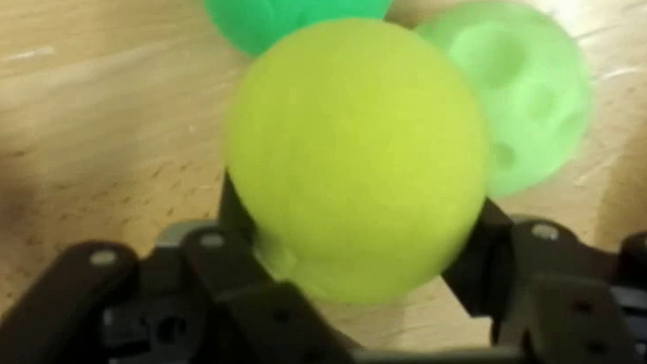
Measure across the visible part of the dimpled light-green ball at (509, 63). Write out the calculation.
True size ≈ 5.8 cm
Opposite edges: (481, 0), (557, 170)
Size in the image = √((557 - 481)² + (170 - 0)²) = 186 px
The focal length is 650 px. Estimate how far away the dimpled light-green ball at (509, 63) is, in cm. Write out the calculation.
Depth = focal length × true size / size in the image = 650 × 5.8 / 186 = 20.3 cm
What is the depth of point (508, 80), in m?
0.189
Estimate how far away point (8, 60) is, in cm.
22.2
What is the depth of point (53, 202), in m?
0.238
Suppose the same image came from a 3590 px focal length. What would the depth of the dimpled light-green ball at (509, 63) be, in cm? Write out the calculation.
Depth = focal length × true size / size in the image = 3590 × 5.8 / 186 = 111.9 cm
